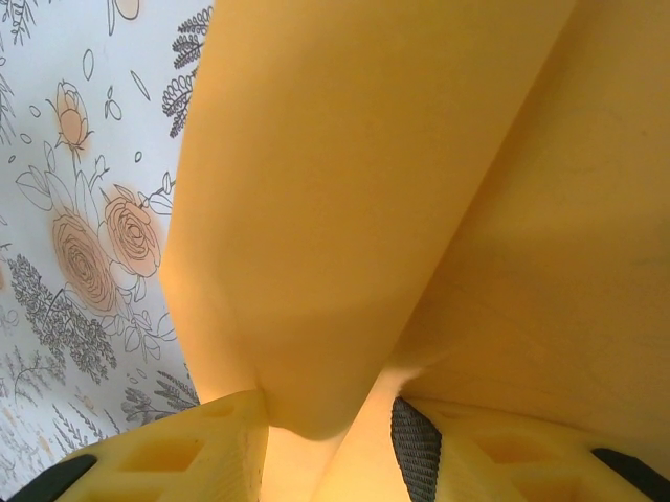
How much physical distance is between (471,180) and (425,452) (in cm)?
4.9

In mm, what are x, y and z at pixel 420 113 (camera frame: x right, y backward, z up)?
(13, -64, 22)

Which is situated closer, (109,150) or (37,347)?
(109,150)

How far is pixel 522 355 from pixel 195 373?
0.09 m

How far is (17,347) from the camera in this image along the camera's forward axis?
235 mm

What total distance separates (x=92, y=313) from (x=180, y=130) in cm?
10.3

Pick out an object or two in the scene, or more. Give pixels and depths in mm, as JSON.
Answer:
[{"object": "sheet", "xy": [345, 188], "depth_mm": 75}]

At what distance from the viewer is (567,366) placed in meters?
0.07

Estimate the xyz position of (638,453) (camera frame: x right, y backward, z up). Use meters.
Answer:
(0.049, -0.066, -0.033)

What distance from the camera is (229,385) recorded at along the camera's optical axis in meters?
0.11

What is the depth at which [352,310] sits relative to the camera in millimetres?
85

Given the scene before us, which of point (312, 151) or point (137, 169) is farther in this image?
point (137, 169)

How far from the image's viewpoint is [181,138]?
3.88 inches

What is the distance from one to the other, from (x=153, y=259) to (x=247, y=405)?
0.06m

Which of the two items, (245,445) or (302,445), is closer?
(245,445)

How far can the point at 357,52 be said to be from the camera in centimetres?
6.5

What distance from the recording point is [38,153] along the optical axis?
0.14 meters

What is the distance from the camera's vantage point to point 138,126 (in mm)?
106
